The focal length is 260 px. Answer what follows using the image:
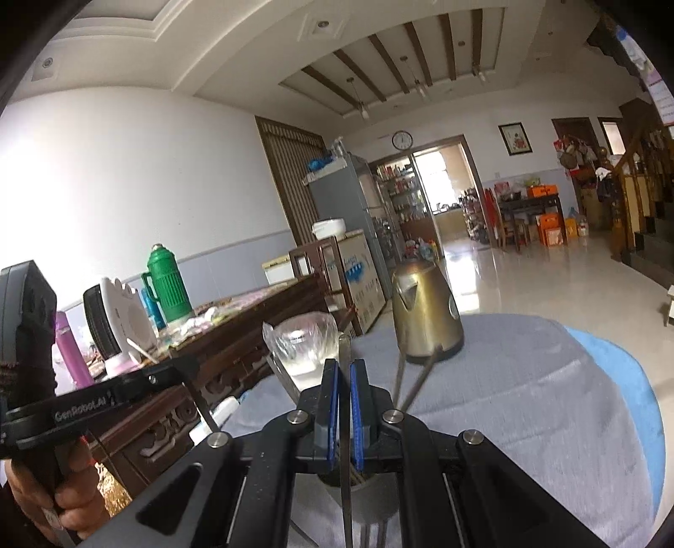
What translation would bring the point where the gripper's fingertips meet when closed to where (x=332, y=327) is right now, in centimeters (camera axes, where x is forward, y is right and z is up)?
(46.2, -2.0, -3.3)

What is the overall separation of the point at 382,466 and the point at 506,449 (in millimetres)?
319

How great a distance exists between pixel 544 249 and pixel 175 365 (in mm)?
4137

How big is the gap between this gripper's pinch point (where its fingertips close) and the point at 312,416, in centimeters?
5.0

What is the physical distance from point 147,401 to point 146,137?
75.40 inches

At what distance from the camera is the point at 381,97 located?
2.968m

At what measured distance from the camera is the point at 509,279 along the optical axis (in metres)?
2.368

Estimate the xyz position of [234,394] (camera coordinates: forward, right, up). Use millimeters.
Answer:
(638, -295, -270)

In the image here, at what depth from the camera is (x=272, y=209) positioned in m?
2.460

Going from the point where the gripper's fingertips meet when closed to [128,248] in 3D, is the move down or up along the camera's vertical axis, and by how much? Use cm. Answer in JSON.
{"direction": "up", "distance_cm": 33.6}

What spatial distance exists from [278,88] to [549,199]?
386.7cm

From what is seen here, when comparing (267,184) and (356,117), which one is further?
(356,117)

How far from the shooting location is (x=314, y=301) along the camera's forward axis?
1.026 metres

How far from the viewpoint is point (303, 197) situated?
296.2cm

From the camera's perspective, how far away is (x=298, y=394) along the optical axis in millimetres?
280

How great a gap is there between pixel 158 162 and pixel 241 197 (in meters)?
0.867

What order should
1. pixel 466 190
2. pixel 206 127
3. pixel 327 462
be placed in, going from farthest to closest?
pixel 466 190 > pixel 206 127 > pixel 327 462

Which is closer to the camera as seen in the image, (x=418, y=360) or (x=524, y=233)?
(x=418, y=360)

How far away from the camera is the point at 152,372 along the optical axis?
127 mm

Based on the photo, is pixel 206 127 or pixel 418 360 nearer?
pixel 418 360

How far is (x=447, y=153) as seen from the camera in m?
3.889

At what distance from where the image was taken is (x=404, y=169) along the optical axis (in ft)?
13.828

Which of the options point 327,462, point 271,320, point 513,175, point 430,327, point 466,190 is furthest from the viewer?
point 466,190

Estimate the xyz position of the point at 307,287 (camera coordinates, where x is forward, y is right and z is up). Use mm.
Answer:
(995, -131, 38)

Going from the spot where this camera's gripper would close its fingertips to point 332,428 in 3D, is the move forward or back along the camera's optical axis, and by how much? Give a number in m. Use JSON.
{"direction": "back", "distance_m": 0.055}

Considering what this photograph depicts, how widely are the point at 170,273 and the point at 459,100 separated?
16.063ft

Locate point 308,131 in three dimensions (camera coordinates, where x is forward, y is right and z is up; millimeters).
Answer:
(3377, -501, 2539)
